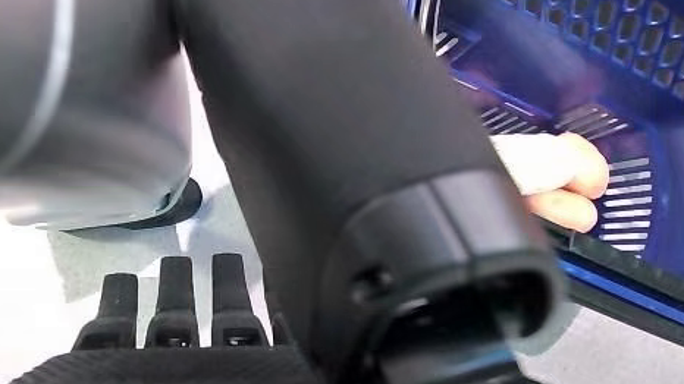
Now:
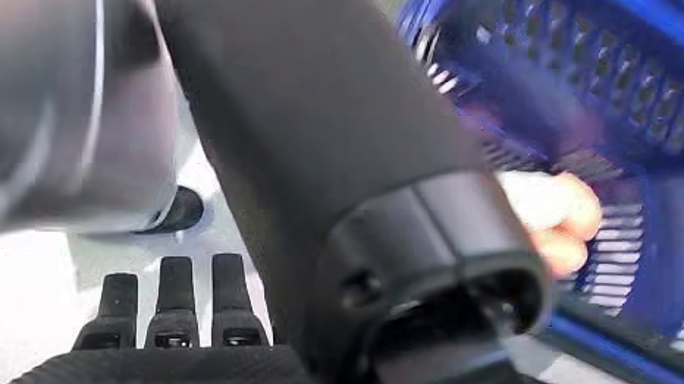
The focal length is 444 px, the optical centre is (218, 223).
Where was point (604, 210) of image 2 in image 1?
[610, 167]
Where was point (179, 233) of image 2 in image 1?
[177, 224]
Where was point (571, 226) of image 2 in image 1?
[578, 186]
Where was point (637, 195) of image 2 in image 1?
[644, 148]
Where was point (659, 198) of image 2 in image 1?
[666, 149]
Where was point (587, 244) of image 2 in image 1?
[596, 202]
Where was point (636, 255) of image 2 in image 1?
[646, 210]
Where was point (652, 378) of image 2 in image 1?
out of view
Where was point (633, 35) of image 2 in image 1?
out of view
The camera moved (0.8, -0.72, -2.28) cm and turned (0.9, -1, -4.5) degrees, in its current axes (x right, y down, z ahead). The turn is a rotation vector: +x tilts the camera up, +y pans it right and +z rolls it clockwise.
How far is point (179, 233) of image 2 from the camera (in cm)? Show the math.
Same point in image 1: (177, 224)
Lens distortion: small
Without the rotation = (177, 224) rotated by (-0.9, 1, 4.5) degrees = (185, 228)
Shift in x = 185 − 179 = 6 px, too small to triangulate
Estimated depth ≈ 60.6 cm
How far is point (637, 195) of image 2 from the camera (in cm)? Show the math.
Same point in image 1: (644, 148)
Lens distortion: small
Without the rotation = (644, 148) rotated by (-0.9, 1, 4.5) degrees = (663, 188)
Shift in x = 663 − 637 = 26 px
Pixels from centre = 663 − 218 = 445 px
Depth = (focal length × move right − pixels from centre × move ahead) ÷ shift = (444 × 0.8 − 445 × (-2.28)) ÷ 26 = (355.2 − (-1014.6)) ÷ 26 = 1369.8 ÷ 26 = 52.7 cm
